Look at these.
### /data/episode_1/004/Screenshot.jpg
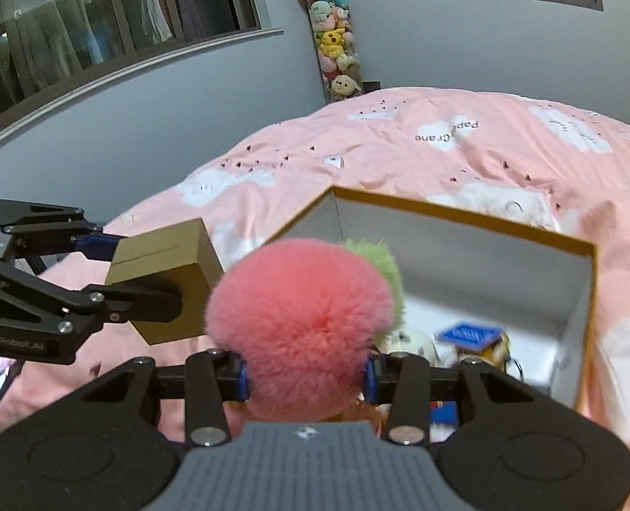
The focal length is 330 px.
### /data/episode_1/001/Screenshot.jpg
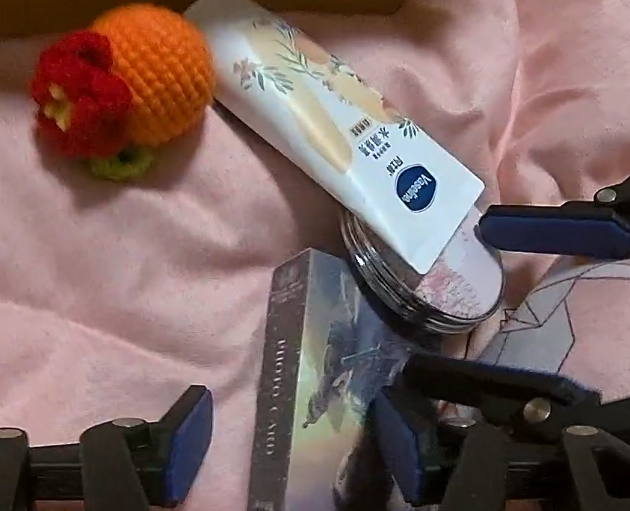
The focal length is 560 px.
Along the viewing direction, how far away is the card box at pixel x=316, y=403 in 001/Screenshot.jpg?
Approx. 15.2cm
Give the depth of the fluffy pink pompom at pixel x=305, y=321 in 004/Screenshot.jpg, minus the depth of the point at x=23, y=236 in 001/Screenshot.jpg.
-3.9cm
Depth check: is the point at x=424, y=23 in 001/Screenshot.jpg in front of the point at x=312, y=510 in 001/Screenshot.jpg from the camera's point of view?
Nope
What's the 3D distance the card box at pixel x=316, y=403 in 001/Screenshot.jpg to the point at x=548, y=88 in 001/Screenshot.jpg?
Approx. 16.8cm
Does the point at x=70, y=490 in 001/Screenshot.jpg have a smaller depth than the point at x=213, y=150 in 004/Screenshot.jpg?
Yep
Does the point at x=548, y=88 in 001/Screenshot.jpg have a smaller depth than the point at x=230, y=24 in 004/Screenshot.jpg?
Yep
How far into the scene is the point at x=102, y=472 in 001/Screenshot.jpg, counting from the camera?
Approx. 8.1cm
